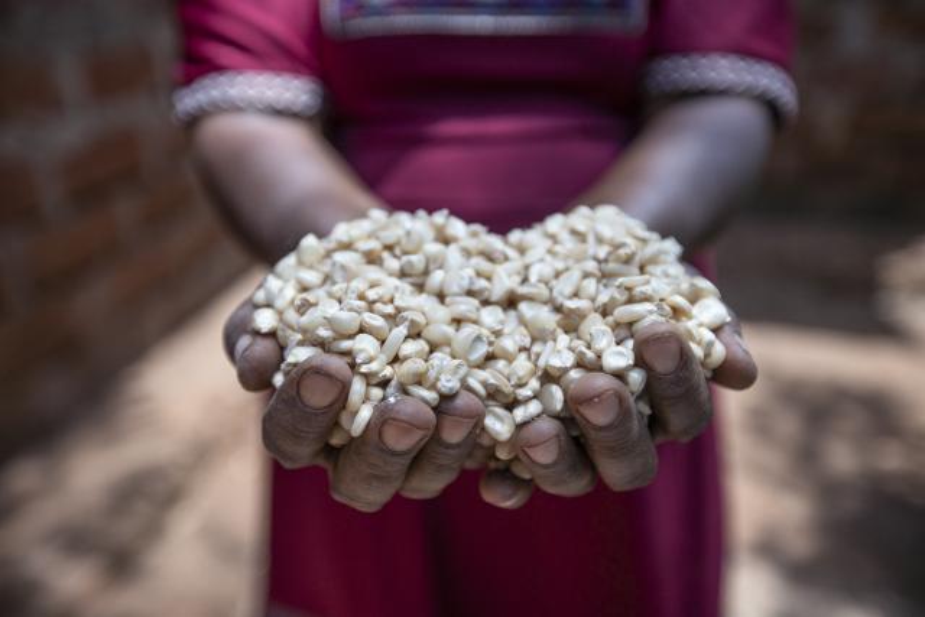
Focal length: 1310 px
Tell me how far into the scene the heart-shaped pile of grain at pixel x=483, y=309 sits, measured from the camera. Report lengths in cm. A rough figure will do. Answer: Close to 47 cm.
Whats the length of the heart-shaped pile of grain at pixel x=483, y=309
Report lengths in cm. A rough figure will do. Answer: 16 cm, roughly.
